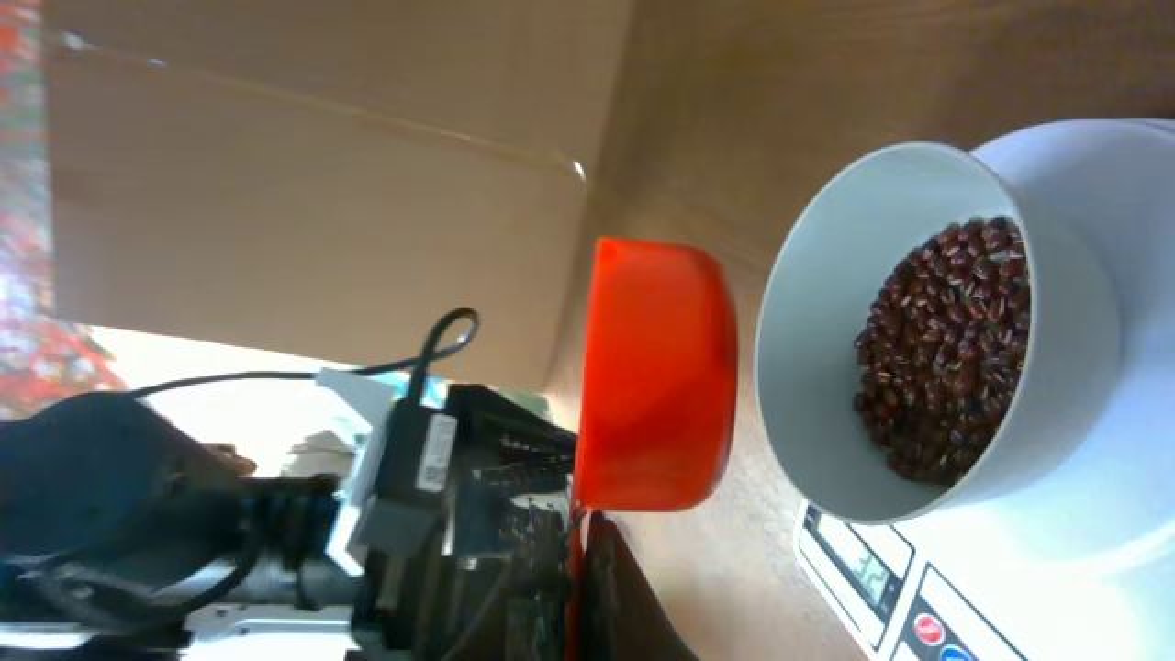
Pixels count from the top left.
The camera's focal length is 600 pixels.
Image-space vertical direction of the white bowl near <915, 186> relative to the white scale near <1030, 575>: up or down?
Up
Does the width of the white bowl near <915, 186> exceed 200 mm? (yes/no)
No
